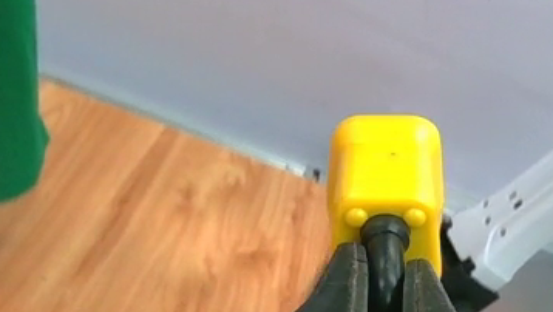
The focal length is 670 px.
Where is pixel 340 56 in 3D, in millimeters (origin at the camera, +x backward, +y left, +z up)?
(-828, -82, 122)

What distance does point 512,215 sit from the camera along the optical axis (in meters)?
0.544

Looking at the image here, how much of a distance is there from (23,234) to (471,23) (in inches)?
20.78

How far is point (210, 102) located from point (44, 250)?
329 mm

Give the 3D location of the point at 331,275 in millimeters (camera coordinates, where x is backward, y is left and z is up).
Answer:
(-121, -10, -22)

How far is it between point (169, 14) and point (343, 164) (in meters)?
0.715

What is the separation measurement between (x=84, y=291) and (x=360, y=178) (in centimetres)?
50.8

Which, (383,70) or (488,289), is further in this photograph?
(383,70)

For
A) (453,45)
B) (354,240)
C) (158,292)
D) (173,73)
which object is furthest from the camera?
(173,73)

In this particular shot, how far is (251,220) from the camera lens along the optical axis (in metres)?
0.746

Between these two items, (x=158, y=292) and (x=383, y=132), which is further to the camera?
(x=158, y=292)

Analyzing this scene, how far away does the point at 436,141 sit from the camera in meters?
0.162

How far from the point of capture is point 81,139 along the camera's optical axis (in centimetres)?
76.2

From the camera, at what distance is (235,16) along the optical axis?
0.824 meters

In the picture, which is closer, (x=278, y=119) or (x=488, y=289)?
(x=488, y=289)

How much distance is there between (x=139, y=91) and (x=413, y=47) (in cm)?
35.6

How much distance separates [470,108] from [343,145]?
2.356 feet

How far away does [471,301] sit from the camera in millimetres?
564

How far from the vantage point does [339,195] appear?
0.489 ft

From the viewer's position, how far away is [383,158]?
0.153 meters

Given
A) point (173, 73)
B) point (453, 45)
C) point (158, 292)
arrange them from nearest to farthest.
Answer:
point (158, 292)
point (453, 45)
point (173, 73)

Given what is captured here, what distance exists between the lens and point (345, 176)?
0.152 m

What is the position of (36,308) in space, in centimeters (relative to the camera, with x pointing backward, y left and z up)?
(-58.3, 19.4, -12.6)
